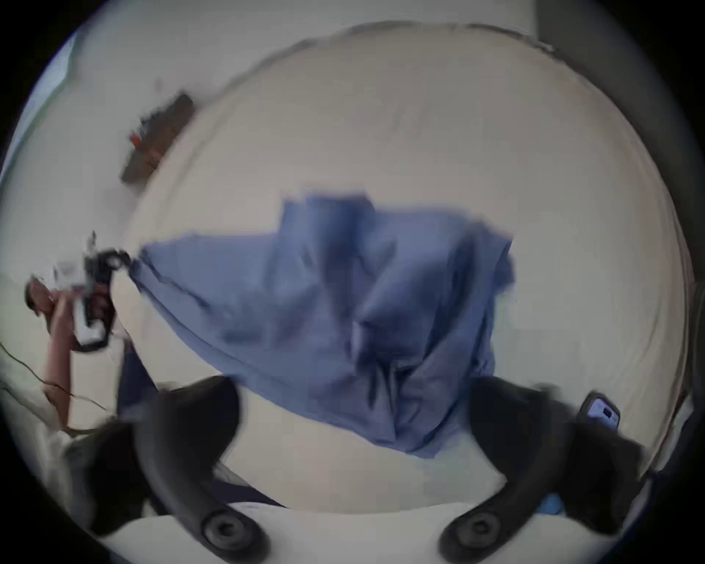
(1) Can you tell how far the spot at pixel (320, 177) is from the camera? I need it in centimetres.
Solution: 21.6
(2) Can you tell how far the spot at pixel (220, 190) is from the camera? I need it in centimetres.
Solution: 29.9
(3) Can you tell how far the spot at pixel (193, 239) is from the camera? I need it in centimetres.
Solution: 28.9
